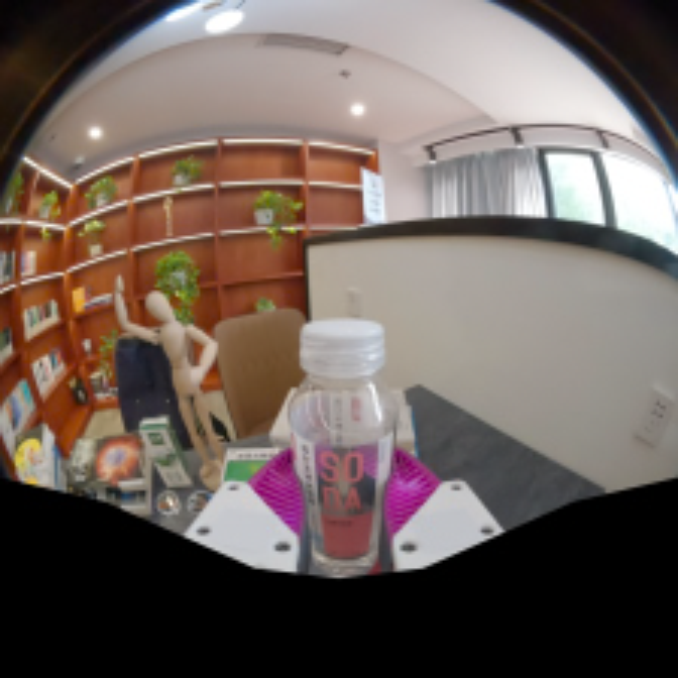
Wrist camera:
Q1. I'd like to know which is nearer the camera: the point at (473, 358) or the white partition wall @ (531, 334).
A1. white partition wall @ (531, 334)

Q2. i need the depth for the wooden chair @ (258, 364)
I need it in inches.
A2. 38.8

Q3. From where this photo was taken, how far away is the point at (237, 267), in inches?
A3. 85.2

Q4. How far do you reckon the dark grey table @ (500, 455) is from the white partition wall @ (531, 334), in inches?
A4. 9.0

Q5. Is the dark grey table @ (500, 455) more distant from the camera than 6.3 in? Return a boolean.
A5. True

Q6. Depth check: which is nearer the camera, the point at (537, 349) or the point at (146, 286)?
A6. point at (537, 349)

Q7. Would you say the point at (334, 295) lies more than 97 in from where the camera is? Return a boolean.
A7. False

